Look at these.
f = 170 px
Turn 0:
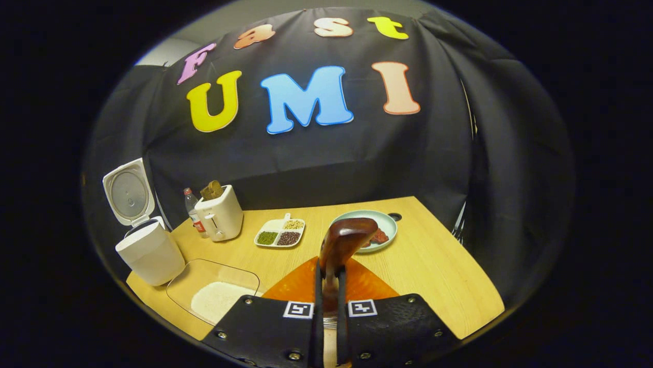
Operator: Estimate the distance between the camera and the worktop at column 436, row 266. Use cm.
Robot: 26.0
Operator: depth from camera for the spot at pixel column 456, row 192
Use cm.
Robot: 63.6
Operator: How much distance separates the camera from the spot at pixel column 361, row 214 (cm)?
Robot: 52.3
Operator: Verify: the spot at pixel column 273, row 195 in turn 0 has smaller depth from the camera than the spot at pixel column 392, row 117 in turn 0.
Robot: No.
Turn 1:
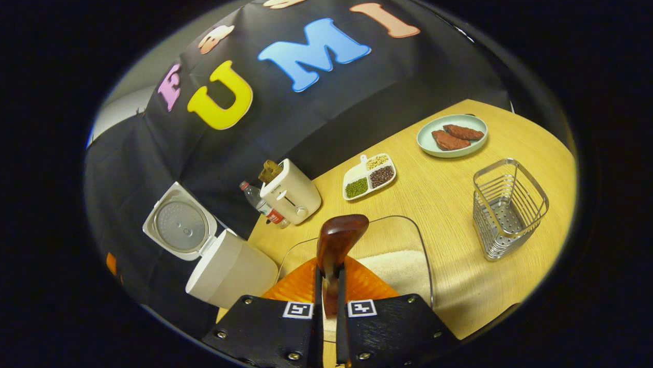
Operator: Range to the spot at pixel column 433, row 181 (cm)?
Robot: 28.9
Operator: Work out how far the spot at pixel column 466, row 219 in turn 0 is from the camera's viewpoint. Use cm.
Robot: 58.0
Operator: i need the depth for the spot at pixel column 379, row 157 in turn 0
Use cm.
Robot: 63.2
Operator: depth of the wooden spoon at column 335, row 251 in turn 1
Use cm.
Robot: 9.5
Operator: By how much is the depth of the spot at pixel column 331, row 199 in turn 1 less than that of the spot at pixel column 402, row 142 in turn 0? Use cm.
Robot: 10.7
